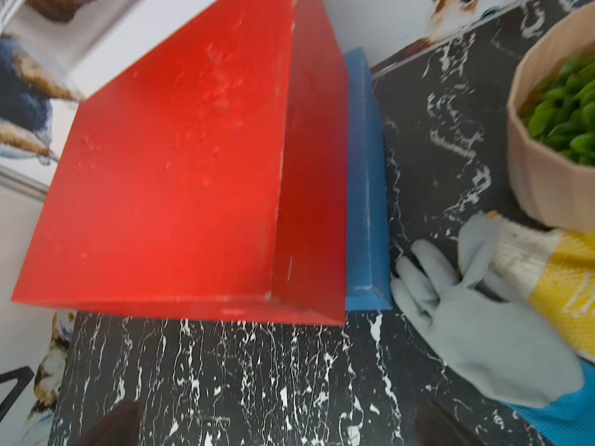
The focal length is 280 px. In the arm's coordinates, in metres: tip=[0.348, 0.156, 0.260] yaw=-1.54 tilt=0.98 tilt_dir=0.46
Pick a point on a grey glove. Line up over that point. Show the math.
Grey glove: at (498, 337)
Where the gripper would land: (408, 390)
Offset right in the picture ≈ 0.083 m
Offset up in the picture ≈ 0.041 m
Picture right, in the arm's axes = (cos(yaw), sin(yaw)) = (cos(-1.54), sin(-1.54)) = (0.031, -1.000)
Picture up, in the arm's axes = (-sin(yaw), cos(yaw)) = (1.000, 0.031)
Move = offset right × picture right + offset up × picture up = 0.083 × (0.031, -1.000) + 0.041 × (1.000, 0.031) = (0.044, -0.082) m
Target = tip + move = (0.348, 0.156) + (0.044, -0.082) = (0.392, 0.074) m
Distance to move = √(0.044² + (-0.082)²) = 0.093 m
Lined up before the move (within 0.02 m)? 0.093 ≥ 0.02, so no
